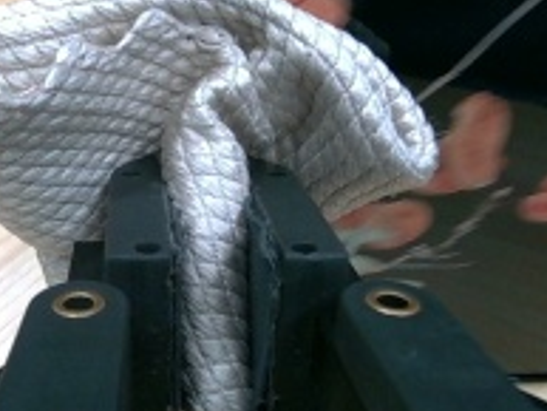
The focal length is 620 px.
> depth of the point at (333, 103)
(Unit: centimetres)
Depth: 10.6 centimetres.
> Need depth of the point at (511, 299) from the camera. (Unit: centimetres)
That's 20.7 centimetres.
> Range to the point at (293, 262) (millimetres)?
About 81 millimetres from the camera.
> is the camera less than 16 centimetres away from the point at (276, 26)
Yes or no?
Yes.
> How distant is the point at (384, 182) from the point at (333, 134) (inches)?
~0.5 inches
